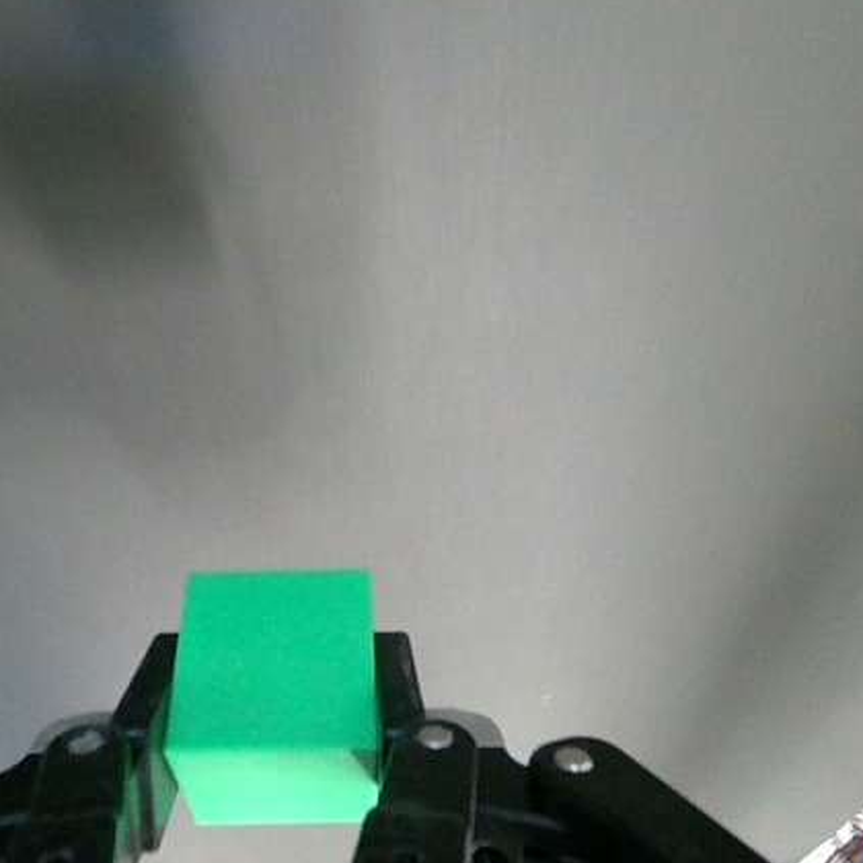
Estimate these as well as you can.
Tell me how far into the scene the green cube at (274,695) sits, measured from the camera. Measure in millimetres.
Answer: Close to 129 millimetres.
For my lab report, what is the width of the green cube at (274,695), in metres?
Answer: Looks like 0.034 metres.
